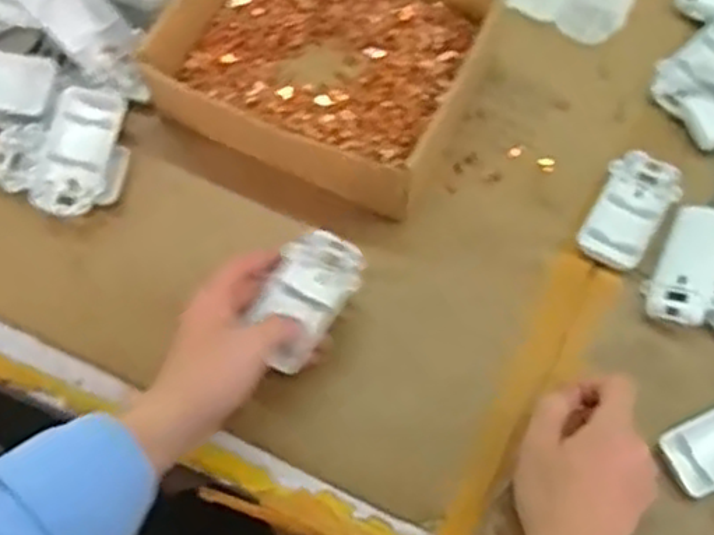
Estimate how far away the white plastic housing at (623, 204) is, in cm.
64.2
